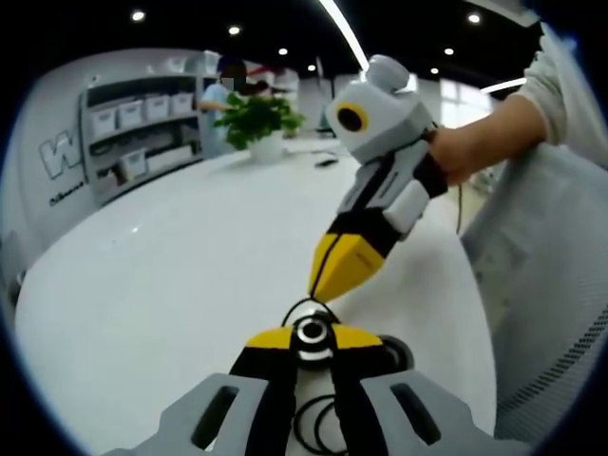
What's the distance to the surface at x=457, y=361 from the camera position?

3.8 in

how far is it the surface at x=455, y=162 to the surface at x=210, y=209

15.7 in

is the surface at x=239, y=126 nearer to camera compared to the surface at x=455, y=162

nope

distance from camera to the surface at x=167, y=177?

31.5 in

How far away from the viewer does the surface at x=210, y=209 sit?

14.4 in

